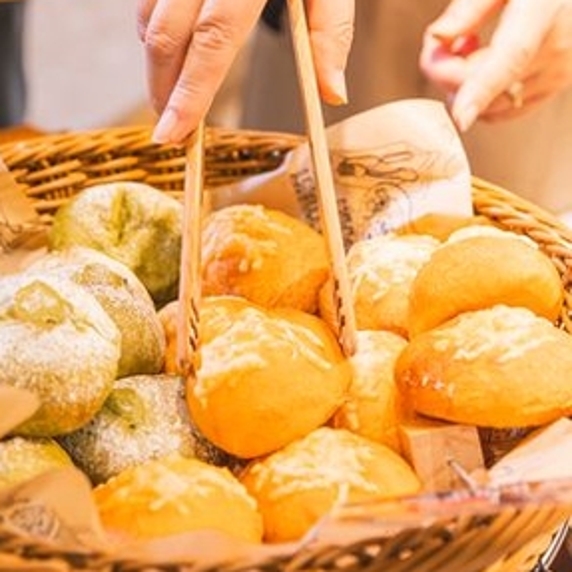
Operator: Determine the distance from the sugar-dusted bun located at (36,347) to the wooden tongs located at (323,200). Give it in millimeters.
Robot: about 129 mm
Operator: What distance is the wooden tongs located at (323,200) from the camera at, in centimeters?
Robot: about 80.3 cm
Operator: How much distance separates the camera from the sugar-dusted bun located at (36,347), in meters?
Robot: about 0.770 m
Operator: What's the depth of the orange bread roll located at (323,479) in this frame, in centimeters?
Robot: about 75.5 cm
